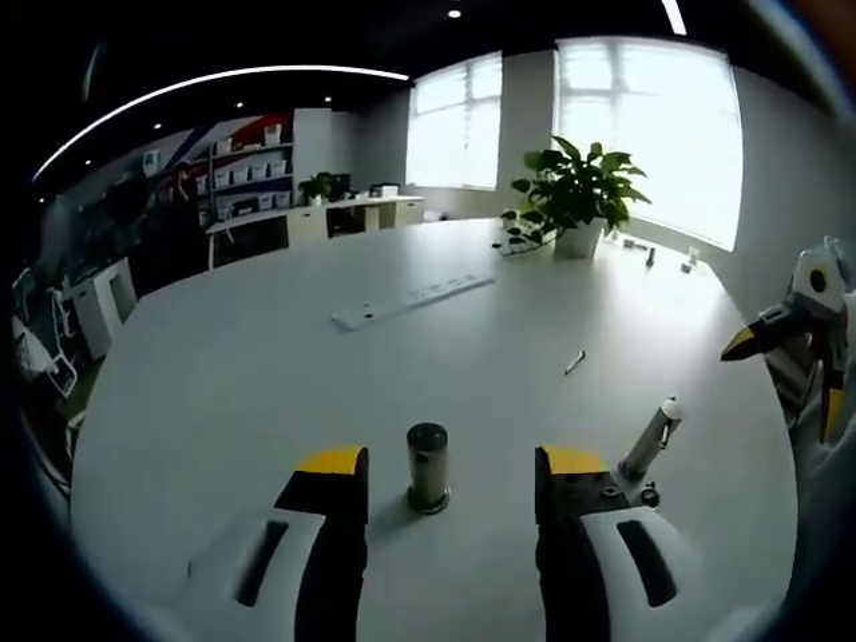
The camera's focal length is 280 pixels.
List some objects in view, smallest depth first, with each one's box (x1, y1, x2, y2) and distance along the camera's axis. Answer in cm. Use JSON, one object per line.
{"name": "silver metal cylinder", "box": [407, 423, 449, 514], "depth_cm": 12.1}
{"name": "silver metal cylinder", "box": [618, 397, 682, 481], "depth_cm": 13.4}
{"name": "white power strip", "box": [332, 274, 494, 332], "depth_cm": 37.1}
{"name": "green potted plant", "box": [494, 136, 650, 257], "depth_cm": 65.7}
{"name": "white desk", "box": [207, 195, 424, 270], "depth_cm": 227.7}
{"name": "white cabinet", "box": [286, 207, 328, 247], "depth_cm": 230.5}
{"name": "green potted plant", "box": [298, 173, 333, 205], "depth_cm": 255.7}
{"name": "white storage bin", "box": [263, 123, 282, 146], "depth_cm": 317.8}
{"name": "white storage bin", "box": [251, 163, 268, 181], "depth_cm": 332.7}
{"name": "white storage bin", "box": [270, 160, 286, 177], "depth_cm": 352.9}
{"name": "white storage bin", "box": [258, 193, 274, 211], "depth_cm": 361.6}

